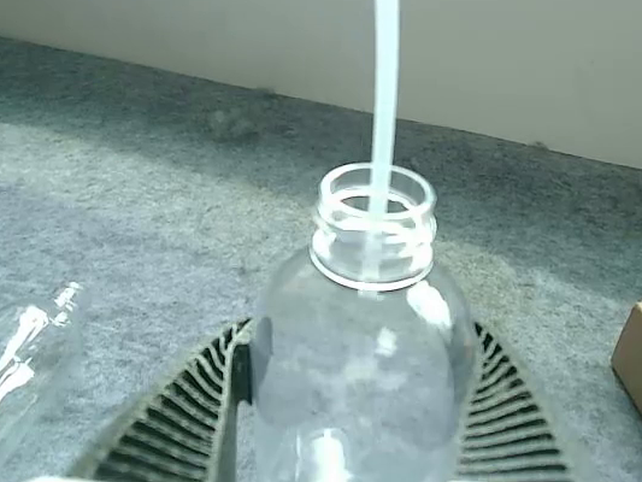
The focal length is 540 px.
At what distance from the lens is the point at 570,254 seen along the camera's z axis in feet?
1.090

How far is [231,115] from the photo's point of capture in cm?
43.5

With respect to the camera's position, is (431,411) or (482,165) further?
(482,165)

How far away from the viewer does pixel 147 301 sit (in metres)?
0.292

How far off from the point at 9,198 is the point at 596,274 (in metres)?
0.373

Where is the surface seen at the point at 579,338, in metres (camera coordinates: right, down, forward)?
(0.134, 0.050, 0.279)

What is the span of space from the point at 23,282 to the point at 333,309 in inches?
9.88

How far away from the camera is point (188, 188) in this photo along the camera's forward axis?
378 mm

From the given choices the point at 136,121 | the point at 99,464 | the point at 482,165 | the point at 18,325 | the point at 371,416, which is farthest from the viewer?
the point at 136,121

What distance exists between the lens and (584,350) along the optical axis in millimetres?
273

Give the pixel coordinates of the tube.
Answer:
(386, 66)

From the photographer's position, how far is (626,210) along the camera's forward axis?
37.0cm

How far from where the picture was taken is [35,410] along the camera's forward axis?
24.0cm

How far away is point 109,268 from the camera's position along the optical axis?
31.1cm

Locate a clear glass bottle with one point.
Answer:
[361, 356]

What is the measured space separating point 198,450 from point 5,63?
578mm

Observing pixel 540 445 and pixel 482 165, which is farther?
pixel 482 165

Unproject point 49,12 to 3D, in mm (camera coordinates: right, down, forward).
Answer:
(-278, -234, 560)
